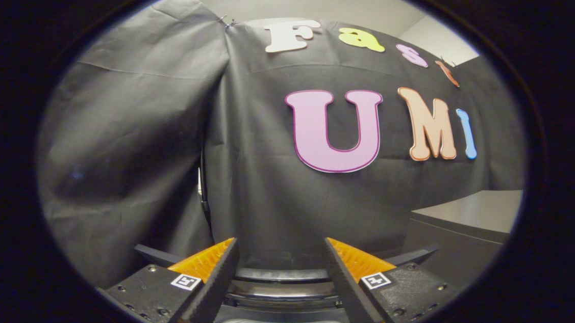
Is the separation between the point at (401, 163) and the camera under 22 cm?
no

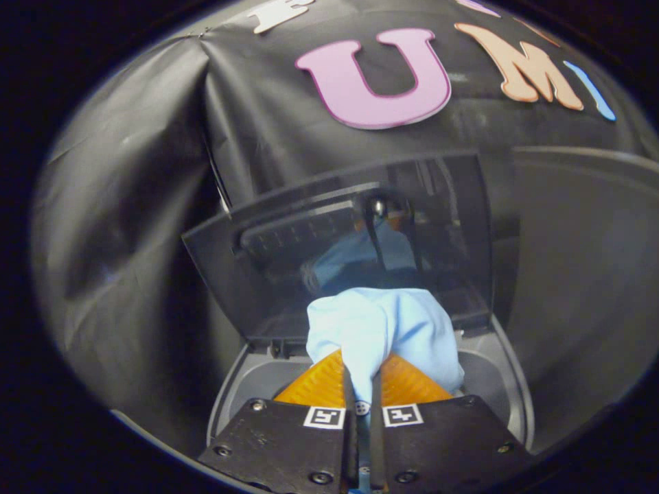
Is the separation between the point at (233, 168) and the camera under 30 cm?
no

